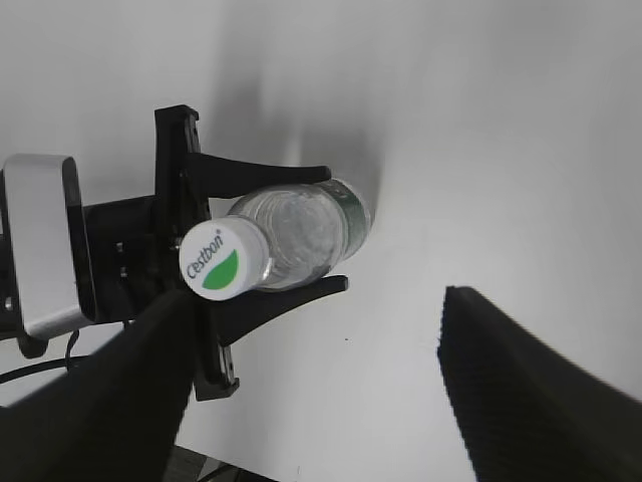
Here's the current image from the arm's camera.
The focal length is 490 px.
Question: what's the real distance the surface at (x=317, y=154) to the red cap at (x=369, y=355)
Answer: not in the image

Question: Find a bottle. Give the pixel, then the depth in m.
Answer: (x=302, y=236), 0.24m

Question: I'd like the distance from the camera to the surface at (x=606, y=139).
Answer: 0.31m

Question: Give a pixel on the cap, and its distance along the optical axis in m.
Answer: (x=223, y=259), 0.19m

